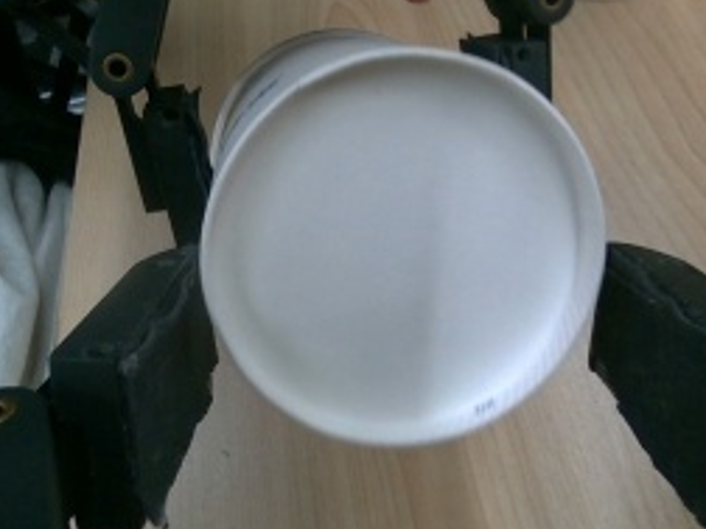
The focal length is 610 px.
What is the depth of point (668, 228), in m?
0.208
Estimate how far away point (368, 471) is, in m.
0.182
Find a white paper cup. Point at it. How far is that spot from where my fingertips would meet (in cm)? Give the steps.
Where the fingertips would meet: at (402, 286), depth ~ 11.2 cm
White paper cup: at (402, 250), depth ~ 8.4 cm
Forward = object depth - fingertip depth = 8.4 - 11.2 = -2.8 cm
Right of the fingertips ~ -0.2 cm
Down from the fingertips ~ -0.7 cm
Distance = sqrt(forward**2 + right**2 + down**2) = sqrt((-2.8)**2 + (-0.2)**2 + (-0.7)**2) = 2.9 cm
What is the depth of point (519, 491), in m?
0.173
